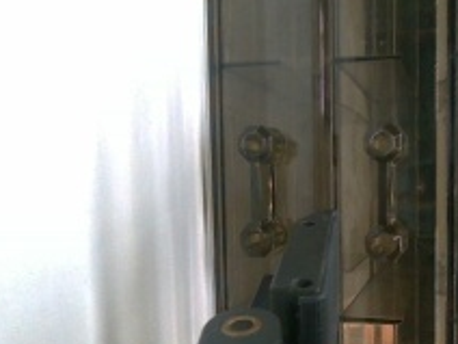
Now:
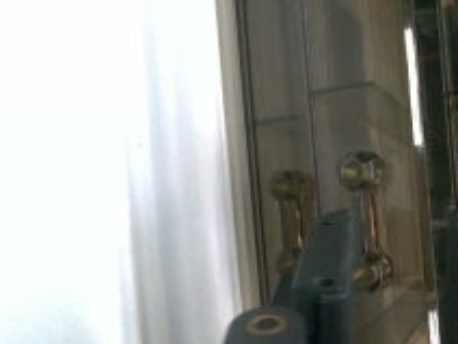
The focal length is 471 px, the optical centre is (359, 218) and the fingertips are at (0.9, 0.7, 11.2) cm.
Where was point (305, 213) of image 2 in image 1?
[279, 180]
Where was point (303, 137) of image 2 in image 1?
[282, 88]
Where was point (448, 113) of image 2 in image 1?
out of view
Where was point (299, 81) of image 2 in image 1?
[281, 19]
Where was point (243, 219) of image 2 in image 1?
[202, 181]
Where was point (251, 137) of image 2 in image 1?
[216, 83]
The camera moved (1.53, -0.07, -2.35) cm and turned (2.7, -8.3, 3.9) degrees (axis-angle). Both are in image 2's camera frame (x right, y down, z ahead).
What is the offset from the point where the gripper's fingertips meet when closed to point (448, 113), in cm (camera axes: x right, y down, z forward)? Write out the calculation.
Same point in image 1: out of view, so can't triangulate
Estimated depth ~ 13.3 cm
Right of the camera = (x - centre x) * depth / focal length = (448 - 359) * 13.3 / 471 = 2.5 cm
Down from the camera = (y - centre y) * depth / focal length = (113 - 218) * 13.3 / 471 = -3.0 cm
Offset = (right, down, depth) - fingertips = (2.5, -3.0, 13.3) - (0.9, 0.7, 11.2) = (1.6, -3.7, 2.1) cm
Between the fingers? no
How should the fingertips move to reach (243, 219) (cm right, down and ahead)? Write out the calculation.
Same point in image 1: (202, 181)
Lens distortion: small
Corrected for the turn = (202, 181) rotated by (-2.7, 8.3, -3.9) degrees = (274, 212)
Shift in x = 274 - 243 = 31 px
Pixels from centre = 274 - 359 = -85 px
Depth = (focal length * move right - pixels from centre * move ahead) / shift = (471 * 1.53 - (-85) * (-2.35)) / 31 = (720.63 - 199.75) / 31 = 520.88 / 31 = 16.8 cm
Right of the camera = (x - centre x) * depth / focal length = (243 - 359) * 16.8 / 471 = -4.1 cm
Down from the camera = (y - centre y) * depth / focal length = (219 - 218) * 16.8 / 471 = 0.0 cm
Offset = (right, down, depth) - fingertips = (-4.1, 0.0, 16.8) - (0.9, 0.7, 11.2) = (-5.0, -0.7, 5.6) cm
Between the fingers? no
